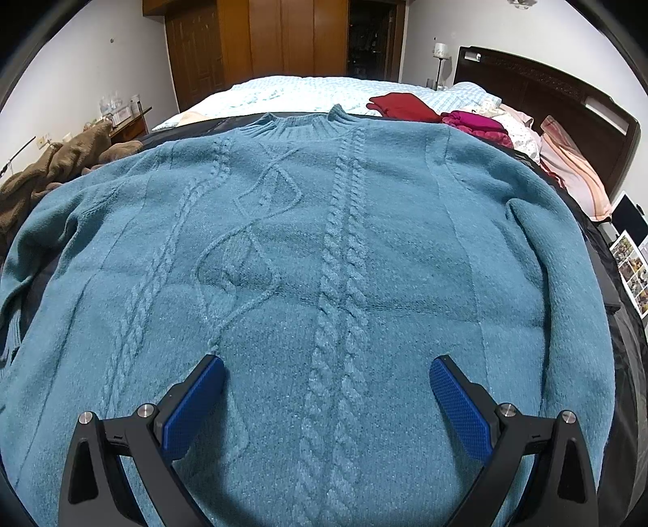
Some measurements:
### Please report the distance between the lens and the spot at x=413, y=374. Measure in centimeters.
11 cm

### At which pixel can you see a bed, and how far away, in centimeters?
x=292, y=91, 108 cm

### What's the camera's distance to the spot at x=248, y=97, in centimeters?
95 cm

